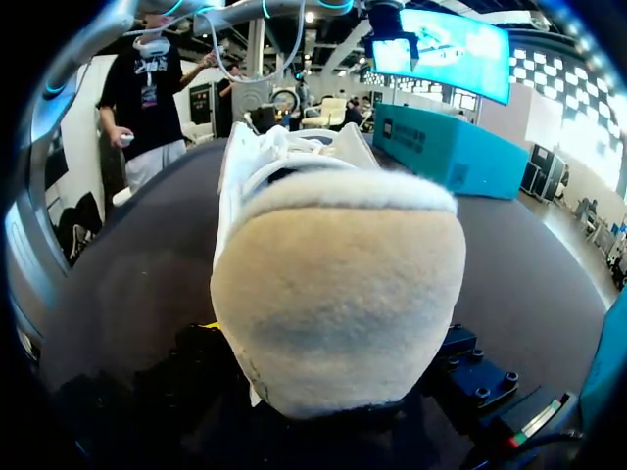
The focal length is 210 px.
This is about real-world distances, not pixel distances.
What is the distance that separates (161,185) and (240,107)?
2.805 m

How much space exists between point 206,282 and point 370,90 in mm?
5142

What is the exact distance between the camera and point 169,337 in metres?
0.109

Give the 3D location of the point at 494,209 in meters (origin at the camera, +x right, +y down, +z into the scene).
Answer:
(0.329, -0.063, 0.306)

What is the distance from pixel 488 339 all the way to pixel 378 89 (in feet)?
16.751

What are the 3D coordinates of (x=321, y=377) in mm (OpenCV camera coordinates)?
(-1, 35, 44)

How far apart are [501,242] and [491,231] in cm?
2.6

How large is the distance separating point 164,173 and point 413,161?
2.006ft

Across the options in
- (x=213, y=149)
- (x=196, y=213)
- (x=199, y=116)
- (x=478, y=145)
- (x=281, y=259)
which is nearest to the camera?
(x=281, y=259)

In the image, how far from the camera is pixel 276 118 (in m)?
2.340

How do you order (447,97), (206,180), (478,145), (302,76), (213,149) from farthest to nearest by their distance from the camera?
(447,97)
(302,76)
(213,149)
(206,180)
(478,145)

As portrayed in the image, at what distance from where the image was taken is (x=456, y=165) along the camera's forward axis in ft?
0.960

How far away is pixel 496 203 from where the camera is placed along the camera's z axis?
329 millimetres

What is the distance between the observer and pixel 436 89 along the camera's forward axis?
301.3 cm

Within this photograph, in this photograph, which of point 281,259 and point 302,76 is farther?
point 302,76

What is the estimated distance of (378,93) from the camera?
12.219 ft

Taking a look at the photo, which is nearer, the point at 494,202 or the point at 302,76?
the point at 494,202

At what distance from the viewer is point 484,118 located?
37.57 inches

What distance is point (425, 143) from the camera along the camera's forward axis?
0.337 metres

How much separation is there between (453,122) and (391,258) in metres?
0.346

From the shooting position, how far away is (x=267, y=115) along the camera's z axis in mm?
2134

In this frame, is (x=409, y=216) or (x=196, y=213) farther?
(x=196, y=213)

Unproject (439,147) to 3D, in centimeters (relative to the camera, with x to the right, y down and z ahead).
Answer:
(20.0, -16.7, 30.1)
